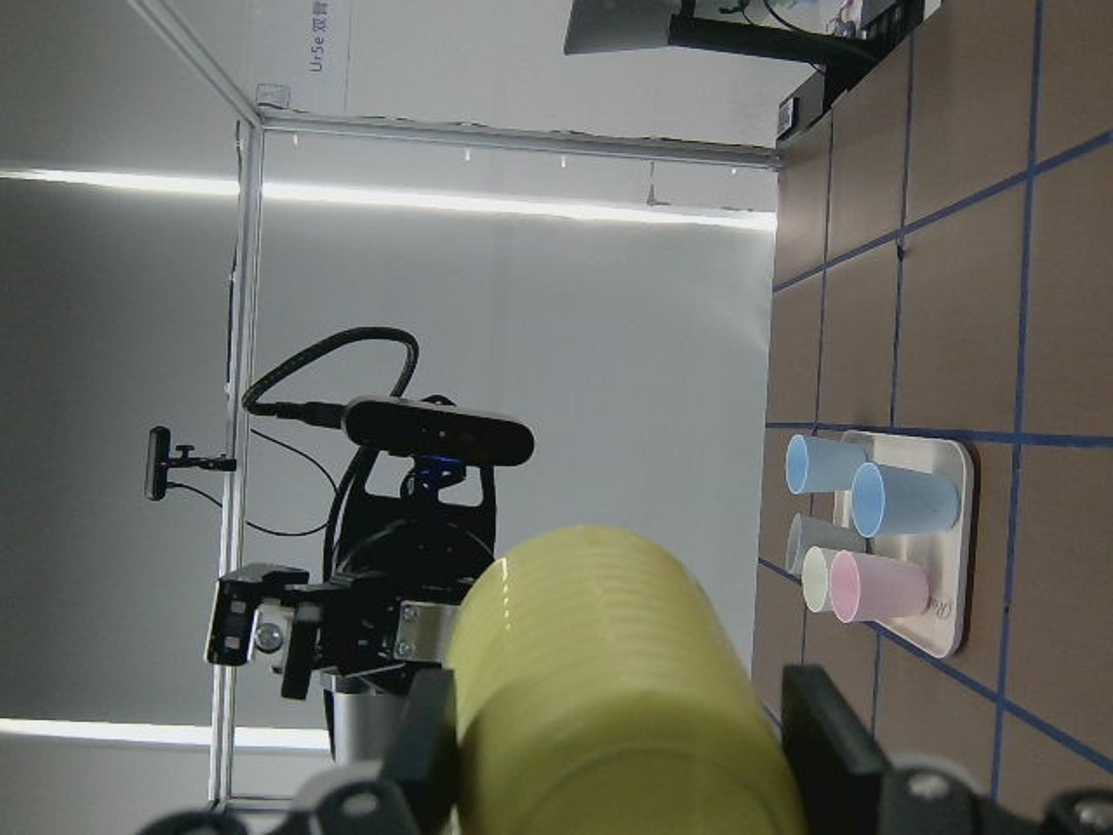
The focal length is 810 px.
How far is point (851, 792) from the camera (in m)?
0.110
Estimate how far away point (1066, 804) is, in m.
0.102
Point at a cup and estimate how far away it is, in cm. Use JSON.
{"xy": [872, 587], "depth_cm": 84.0}
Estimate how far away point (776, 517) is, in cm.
135.5
